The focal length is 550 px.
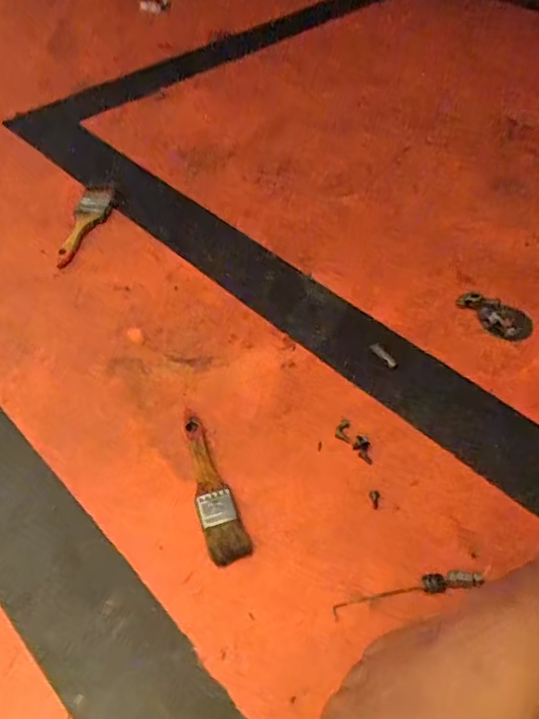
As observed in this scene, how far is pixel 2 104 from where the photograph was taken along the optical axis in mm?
1153

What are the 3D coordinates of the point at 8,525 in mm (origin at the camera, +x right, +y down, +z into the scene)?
(-255, 162, 541)

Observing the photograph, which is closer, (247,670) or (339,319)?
(247,670)

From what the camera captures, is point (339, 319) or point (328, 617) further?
point (339, 319)

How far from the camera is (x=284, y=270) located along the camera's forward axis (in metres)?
0.75

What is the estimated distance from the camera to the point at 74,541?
1.703 ft

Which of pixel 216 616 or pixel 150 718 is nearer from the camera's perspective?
pixel 150 718

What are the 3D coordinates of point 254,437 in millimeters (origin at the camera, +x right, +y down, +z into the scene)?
(-17, 84, 598)

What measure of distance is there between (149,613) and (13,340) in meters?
0.39

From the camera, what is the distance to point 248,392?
640 mm

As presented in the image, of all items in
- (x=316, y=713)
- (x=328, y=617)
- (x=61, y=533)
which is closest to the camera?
(x=316, y=713)

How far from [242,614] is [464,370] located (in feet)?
1.19

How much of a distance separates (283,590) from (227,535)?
2.74 inches

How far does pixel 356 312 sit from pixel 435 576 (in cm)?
33.9

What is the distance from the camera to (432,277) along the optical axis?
77.2 centimetres

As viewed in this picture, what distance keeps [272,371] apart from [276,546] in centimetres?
21.6

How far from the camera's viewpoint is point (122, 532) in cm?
52.4

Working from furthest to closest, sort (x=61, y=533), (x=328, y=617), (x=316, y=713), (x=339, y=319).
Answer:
(x=339, y=319) → (x=61, y=533) → (x=328, y=617) → (x=316, y=713)

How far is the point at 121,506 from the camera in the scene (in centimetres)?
54.2

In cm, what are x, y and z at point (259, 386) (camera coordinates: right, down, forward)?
(-1.2, 3.2, 64.6)

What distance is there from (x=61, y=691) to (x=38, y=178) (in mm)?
774

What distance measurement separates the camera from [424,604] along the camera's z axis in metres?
0.47

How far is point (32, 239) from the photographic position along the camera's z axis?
0.81m
